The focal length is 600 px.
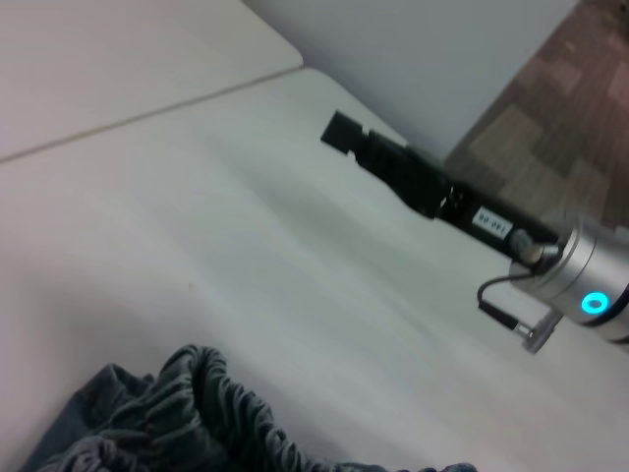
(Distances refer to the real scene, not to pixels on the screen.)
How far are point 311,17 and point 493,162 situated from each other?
6.550ft

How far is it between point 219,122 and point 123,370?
0.929 ft

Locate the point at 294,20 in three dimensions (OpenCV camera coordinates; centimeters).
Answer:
(-1.7, -27.0, 74.2)

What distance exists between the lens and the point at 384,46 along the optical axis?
0.70 meters

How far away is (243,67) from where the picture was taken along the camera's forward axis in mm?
639

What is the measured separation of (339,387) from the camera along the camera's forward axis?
403 mm

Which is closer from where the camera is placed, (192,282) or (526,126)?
(192,282)

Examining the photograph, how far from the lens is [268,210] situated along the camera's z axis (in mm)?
495

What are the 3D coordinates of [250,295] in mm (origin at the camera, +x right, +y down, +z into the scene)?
(-41, 40, 421)

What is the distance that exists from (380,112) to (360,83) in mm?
44

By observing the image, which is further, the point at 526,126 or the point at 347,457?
the point at 526,126

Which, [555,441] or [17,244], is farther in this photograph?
[555,441]

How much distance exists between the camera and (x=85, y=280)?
36.7 cm

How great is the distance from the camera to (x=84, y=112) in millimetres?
471

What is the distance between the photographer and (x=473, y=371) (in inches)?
18.82

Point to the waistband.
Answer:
(201, 398)

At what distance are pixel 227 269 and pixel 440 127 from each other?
1.258ft

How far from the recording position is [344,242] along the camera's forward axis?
514mm
